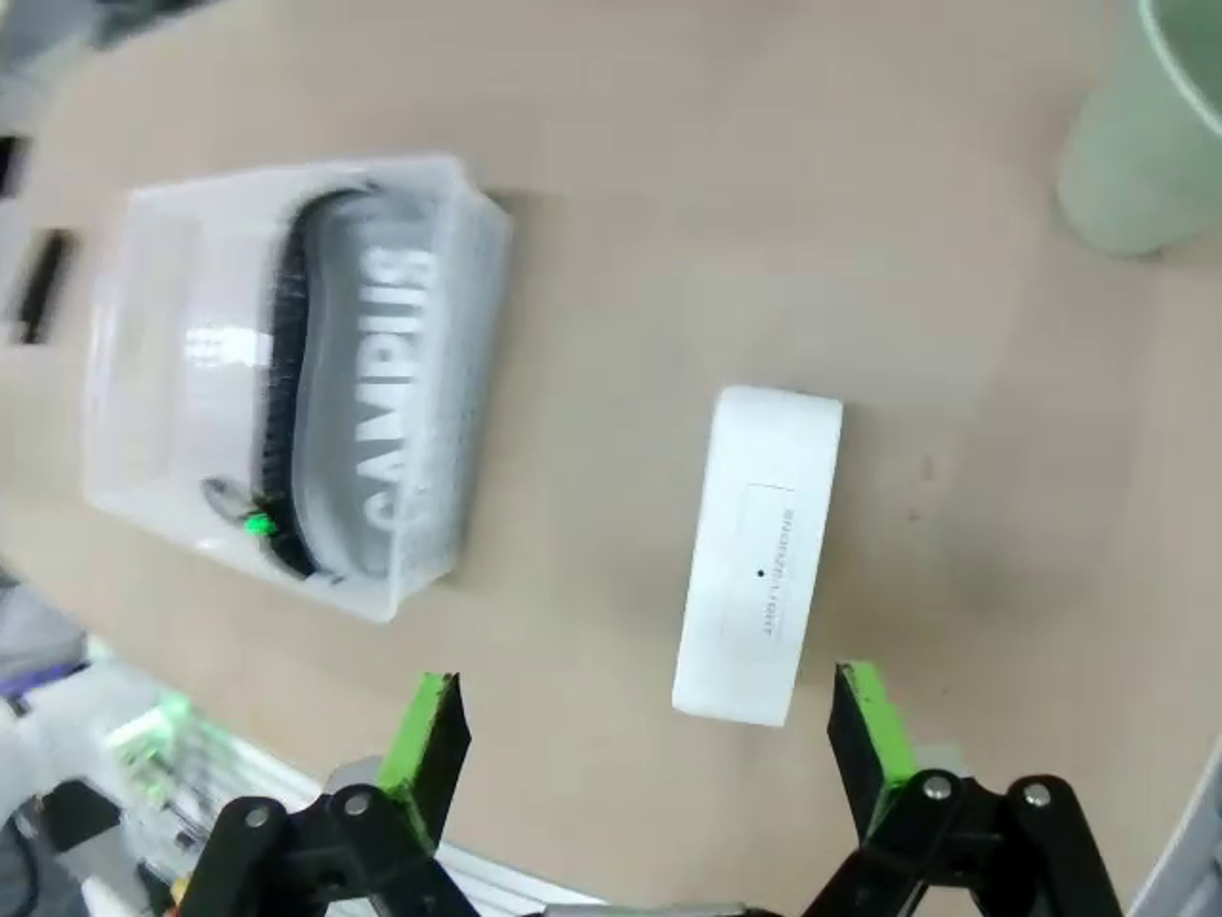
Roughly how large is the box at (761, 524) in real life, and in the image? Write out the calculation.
Physical span: about 13.1 cm
Edge pixels: (731, 721), (782, 391)
Span in pixels = sqrt((782 - 731)^2 + (721 - 391)^2) = 334 px
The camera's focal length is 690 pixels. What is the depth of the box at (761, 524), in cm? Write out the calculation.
Distance from the camera = focal length * physical span / span in pixels = 690 * 13.1 / 334 = 27.1 cm
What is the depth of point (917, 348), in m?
0.29
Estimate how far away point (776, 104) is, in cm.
30.0
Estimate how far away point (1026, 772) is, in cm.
28.4
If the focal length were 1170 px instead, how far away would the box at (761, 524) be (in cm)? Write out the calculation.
Distance from the camera = focal length * physical span / span in pixels = 1170 * 13.1 / 334 = 45.9 cm
